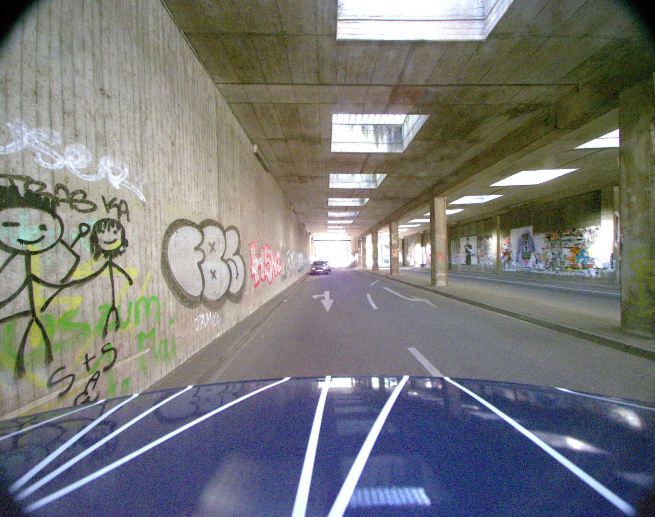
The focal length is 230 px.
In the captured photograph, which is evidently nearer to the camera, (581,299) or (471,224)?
(581,299)

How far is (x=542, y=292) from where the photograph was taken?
9.83 metres

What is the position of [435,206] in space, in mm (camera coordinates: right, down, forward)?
(4845, -2460, 10467)

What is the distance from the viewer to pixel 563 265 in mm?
13023

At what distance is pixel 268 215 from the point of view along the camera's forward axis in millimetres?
8689

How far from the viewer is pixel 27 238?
1.65 metres

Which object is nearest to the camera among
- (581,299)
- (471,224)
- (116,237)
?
(116,237)

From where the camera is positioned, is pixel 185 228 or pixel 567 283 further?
pixel 567 283

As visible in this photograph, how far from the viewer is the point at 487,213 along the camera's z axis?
18.4 meters

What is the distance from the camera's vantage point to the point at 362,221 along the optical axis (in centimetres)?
2047

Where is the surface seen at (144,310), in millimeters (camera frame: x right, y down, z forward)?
(-2153, 574, 2681)

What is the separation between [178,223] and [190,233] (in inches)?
13.0

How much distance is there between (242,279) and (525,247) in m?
18.1

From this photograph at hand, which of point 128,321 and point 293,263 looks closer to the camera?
point 128,321

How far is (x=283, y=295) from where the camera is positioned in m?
10.2

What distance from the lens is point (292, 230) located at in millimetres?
14606

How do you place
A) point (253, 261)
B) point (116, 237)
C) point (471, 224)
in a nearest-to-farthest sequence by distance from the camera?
point (116, 237)
point (253, 261)
point (471, 224)

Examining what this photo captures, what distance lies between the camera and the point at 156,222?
9.52 feet

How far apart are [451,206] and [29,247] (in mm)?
17514

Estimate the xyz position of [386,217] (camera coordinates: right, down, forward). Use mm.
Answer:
(4629, -3519, 18619)

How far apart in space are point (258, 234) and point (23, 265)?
567 centimetres

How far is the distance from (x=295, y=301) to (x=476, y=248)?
18692 millimetres

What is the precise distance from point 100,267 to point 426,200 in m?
11.8
